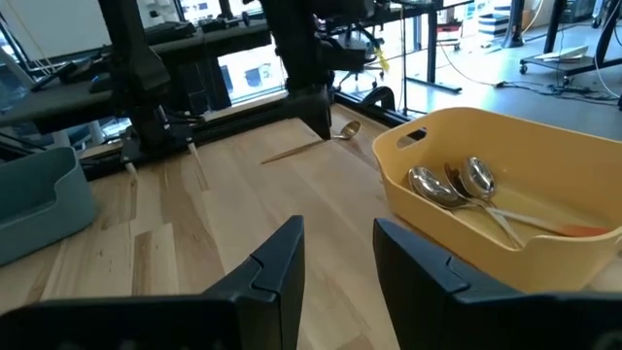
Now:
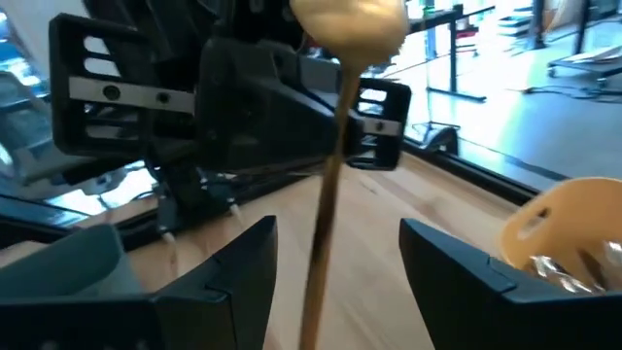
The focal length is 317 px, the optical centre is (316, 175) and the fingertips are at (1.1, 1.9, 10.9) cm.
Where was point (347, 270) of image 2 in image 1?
[278, 189]
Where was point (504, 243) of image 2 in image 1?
[379, 151]
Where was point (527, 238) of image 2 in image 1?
[403, 151]
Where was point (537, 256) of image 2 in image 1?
[416, 167]
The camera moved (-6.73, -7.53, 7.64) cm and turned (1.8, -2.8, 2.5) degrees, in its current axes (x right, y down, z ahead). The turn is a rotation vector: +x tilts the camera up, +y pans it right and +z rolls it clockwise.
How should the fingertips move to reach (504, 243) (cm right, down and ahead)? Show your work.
Match in image 1: (379, 151)
Lens distortion: small
Without the rotation = (379, 151) rotated by (-1.8, 2.8, -2.5) degrees = (394, 158)
Disparity in x = 394 - 504 = -110 px
Pixels from centre = 394 - 316 = 78 px
Depth = (focal length * move right - pixels from centre * move ahead) / disparity = (317 * (-6.73) - 78 * 7.64) / (-110) = (-2133.41 - 595.92) / (-110) = -2729.33 / (-110) = 24.8 cm
Right of the camera ≈ 15.0 cm
Down from the camera ≈ 5.4 cm
From the fingertips = (right, down, depth) - fingertips = (15.0, 5.4, 24.8) - (1.1, 1.9, 10.9) = (13.9, 3.5, 13.9) cm
Between the fingers? no
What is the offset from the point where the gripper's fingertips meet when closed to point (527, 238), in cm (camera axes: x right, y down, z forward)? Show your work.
Match in image 1: (403, 151)
Lens distortion: small
Without the rotation = (403, 151) rotated by (-1.8, 2.8, -2.5) degrees = (419, 157)
Disparity in x = 419 - 527 = -108 px
Pixels from centre = 419 - 316 = 103 px
Depth = (focal length * move right - pixels from centre * move ahead) / disparity = (317 * (-6.73) - 103 * 7.64) / (-108) = (-2133.41 - 786.92) / (-108) = -2920.33 / (-108) = 27.0 cm
Right of the camera ≈ 18.2 cm
Down from the camera ≈ 5.4 cm
From the fingertips = (right, down, depth) - fingertips = (18.2, 5.4, 27.0) - (1.1, 1.9, 10.9) = (17.1, 3.5, 16.1) cm
Between the fingers? no
